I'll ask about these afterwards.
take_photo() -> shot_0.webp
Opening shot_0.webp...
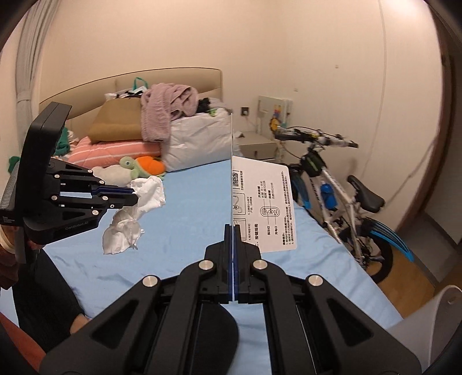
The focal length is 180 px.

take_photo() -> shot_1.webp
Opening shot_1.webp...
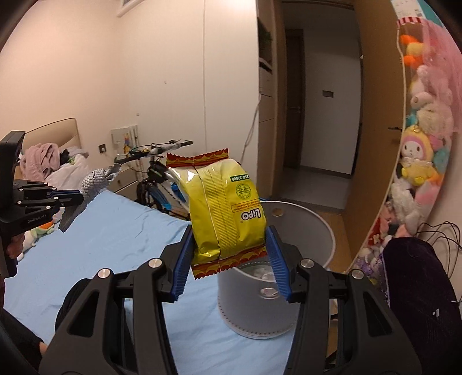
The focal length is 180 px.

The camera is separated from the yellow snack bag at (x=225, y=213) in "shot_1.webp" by 11 centimetres.
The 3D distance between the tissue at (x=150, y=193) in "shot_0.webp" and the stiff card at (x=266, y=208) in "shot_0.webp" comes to 15 centimetres.
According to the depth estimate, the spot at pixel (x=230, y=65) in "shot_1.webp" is 98 centimetres from the camera.
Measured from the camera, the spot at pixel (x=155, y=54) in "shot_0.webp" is 106 centimetres away.
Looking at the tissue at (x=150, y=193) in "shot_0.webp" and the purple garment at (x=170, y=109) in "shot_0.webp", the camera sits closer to the tissue.
